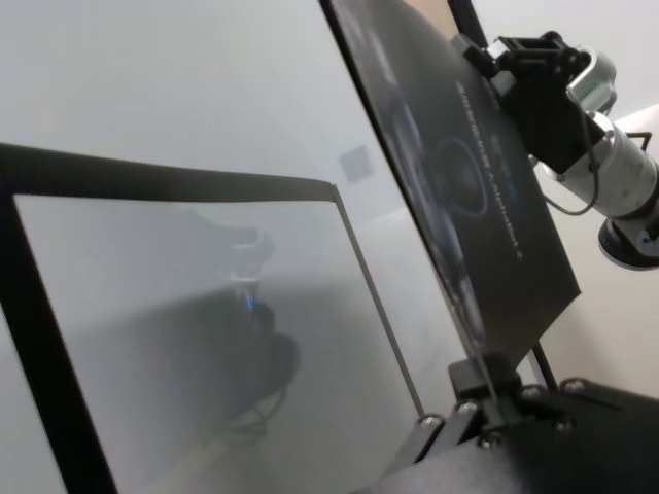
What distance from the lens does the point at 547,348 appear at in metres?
1.561

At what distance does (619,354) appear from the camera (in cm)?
149.0

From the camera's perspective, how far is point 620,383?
1498 mm

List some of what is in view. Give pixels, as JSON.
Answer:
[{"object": "poster", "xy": [463, 175]}]

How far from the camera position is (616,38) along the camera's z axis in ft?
4.965
